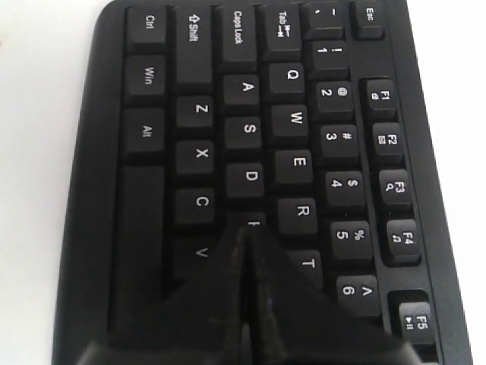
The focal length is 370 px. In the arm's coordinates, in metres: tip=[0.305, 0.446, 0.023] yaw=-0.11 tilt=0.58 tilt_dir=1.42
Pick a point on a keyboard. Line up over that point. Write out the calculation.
Keyboard: at (250, 129)
Going straight down, the gripper lands at: (244, 270)
Offset right in the picture ≈ 0.001 m
Offset up in the picture ≈ 0.054 m
Picture right, in the arm's axes = (cos(yaw), sin(yaw)) = (cos(-0.11), sin(-0.11)) = (0.994, -0.110)
Picture up, in the arm's axes = (-sin(yaw), cos(yaw)) = (0.110, 0.994)
Move = offset right · picture right + offset up · picture up = 0.001 · (0.994, -0.110) + 0.054 · (0.110, 0.994) = (0.007, 0.054) m
New position = tip + move = (0.305, 0.446) + (0.007, 0.054) = (0.312, 0.500) m
Length of the move = √(0.007² + 0.054²) = 0.054 m
Lined up to begin with (within 0.02 m)? 0.054 ≥ 0.02, so no
